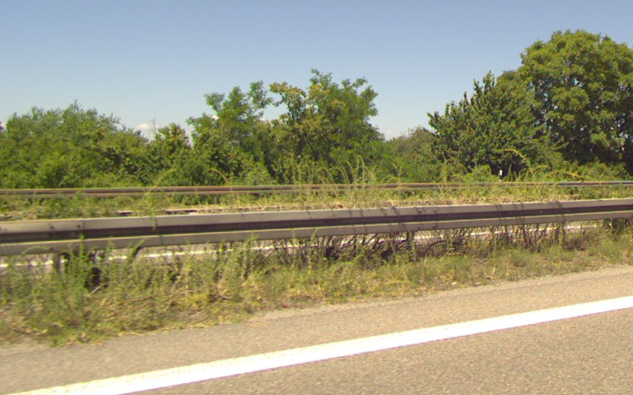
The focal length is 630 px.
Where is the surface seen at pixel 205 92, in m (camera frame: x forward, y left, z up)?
(35.78, 6.02, 5.66)

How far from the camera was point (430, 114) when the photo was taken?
1534 inches

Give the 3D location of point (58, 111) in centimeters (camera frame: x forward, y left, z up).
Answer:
(3527, 1335, 444)

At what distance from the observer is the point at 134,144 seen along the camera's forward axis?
3170 cm

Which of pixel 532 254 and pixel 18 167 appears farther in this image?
pixel 18 167

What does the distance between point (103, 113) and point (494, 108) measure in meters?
22.1

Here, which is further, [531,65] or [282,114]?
[531,65]

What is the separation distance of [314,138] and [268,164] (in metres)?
3.01

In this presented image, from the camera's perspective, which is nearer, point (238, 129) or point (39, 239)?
point (39, 239)

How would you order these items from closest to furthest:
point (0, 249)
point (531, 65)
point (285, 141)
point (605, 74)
point (0, 249), point (285, 141), point (531, 65), point (605, 74)

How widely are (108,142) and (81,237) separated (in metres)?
24.8

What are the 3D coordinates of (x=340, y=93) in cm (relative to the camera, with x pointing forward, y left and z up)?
(3596, -138, 570)

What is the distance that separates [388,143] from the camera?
32.3 metres

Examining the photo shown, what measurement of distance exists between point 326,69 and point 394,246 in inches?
1217

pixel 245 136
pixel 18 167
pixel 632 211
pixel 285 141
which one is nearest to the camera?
pixel 632 211

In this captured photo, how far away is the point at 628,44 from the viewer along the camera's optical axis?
1744 inches

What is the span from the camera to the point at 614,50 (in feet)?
130

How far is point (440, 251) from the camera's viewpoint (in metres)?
7.77

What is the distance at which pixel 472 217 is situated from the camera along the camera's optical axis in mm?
8160

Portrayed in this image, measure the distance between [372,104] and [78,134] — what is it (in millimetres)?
15529

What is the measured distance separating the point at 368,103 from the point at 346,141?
2485 mm

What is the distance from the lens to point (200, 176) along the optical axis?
91.7 ft

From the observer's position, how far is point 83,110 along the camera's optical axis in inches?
1416
